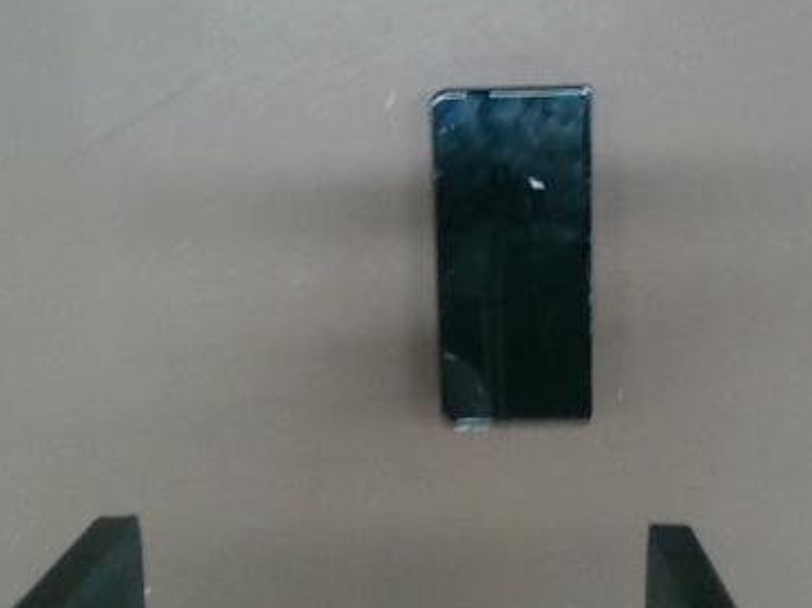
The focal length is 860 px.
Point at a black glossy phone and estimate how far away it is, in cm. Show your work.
Position in the image: (509, 144)
Opposite edges: (509, 90), (518, 419)
Apparent size = √((518 - 509)² + (419 - 90)²) = 329 px
True size ≈ 15.3 cm
Depth = focal length × true size / apparent size = 860 × 15.3 / 329 = 40.0 cm
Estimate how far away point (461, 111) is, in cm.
37.5
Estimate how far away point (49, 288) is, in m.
0.395
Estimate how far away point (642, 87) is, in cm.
38.4
